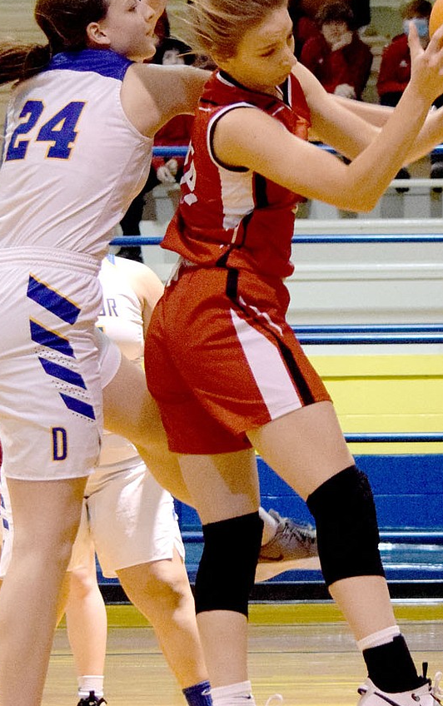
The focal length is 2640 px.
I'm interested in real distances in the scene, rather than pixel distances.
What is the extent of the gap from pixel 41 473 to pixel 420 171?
13902 mm

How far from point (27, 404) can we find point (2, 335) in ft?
0.50

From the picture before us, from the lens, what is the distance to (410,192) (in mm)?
18526

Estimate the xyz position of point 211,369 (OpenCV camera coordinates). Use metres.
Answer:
(-0.02, 0.03, 5.42)

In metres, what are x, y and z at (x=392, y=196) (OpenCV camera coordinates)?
(1.20, -1.10, 18.45)

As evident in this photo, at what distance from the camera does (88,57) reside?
5.65m

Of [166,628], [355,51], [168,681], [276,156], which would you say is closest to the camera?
[276,156]

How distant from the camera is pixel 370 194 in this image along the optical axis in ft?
16.9

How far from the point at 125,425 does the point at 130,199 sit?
0.53m

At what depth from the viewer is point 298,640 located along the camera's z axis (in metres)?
10.8

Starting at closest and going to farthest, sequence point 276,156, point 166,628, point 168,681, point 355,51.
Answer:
point 276,156 < point 166,628 < point 168,681 < point 355,51

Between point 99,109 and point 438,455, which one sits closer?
point 99,109

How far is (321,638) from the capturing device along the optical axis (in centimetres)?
1089

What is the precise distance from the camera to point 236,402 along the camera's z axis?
5354 mm

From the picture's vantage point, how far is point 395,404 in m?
14.6

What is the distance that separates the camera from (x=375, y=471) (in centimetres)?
1423

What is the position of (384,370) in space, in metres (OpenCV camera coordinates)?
(0.90, 0.10, 14.63)

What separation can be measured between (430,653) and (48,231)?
4898 mm

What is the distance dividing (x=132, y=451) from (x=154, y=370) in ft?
7.20

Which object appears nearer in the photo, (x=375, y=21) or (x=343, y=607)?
(x=343, y=607)

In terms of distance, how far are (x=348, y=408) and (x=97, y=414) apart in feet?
29.6

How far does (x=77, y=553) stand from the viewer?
797 centimetres

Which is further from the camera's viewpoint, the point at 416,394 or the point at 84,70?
the point at 416,394
